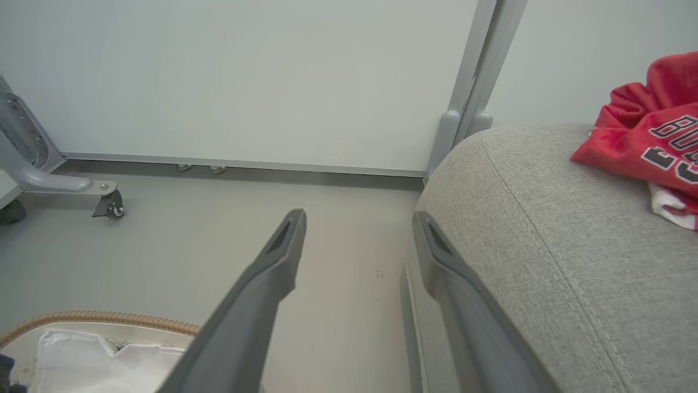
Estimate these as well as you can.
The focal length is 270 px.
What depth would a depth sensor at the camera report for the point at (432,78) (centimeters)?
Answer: About 51 centimeters
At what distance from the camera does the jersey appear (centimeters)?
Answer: About 18 centimeters
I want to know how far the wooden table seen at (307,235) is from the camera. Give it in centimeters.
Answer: Wooden table not found
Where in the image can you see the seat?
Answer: (545,245)
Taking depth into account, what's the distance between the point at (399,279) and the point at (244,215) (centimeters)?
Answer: About 38 centimeters
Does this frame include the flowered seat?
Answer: No
